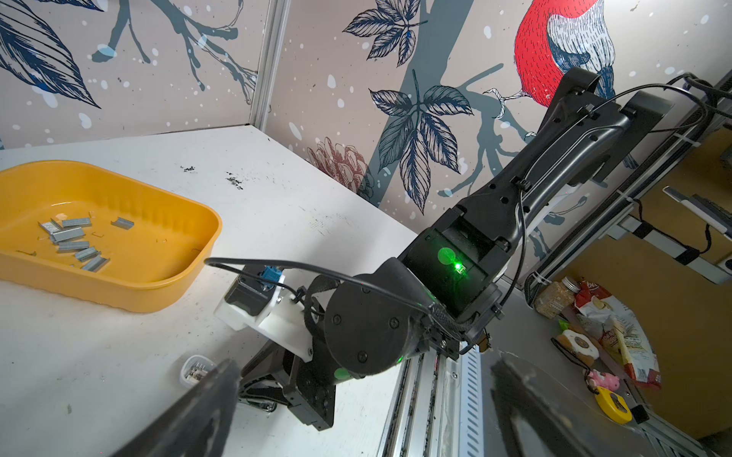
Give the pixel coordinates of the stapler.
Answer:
[193, 368]

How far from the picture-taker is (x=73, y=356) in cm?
26.5

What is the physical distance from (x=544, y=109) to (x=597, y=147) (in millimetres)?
462

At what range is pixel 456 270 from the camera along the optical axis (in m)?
0.225

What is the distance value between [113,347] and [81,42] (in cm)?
51.1

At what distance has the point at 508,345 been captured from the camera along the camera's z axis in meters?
0.559

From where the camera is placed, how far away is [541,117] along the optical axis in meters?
0.611

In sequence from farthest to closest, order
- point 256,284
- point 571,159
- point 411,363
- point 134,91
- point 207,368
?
point 134,91, point 411,363, point 207,368, point 571,159, point 256,284

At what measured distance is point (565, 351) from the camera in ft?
2.044

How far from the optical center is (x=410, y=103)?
0.699 metres

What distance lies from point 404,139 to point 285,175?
1.150 ft

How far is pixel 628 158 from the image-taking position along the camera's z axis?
0.594 metres

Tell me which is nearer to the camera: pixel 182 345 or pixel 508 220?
pixel 508 220

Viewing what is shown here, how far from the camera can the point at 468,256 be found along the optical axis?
0.742ft

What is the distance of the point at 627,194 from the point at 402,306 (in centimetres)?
74.0

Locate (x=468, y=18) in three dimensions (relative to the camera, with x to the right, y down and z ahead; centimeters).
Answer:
(23.6, -43.4, 58.3)

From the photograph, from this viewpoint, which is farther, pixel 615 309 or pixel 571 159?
pixel 615 309

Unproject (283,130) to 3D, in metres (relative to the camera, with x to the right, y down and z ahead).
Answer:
(-0.282, -0.299, 0.894)
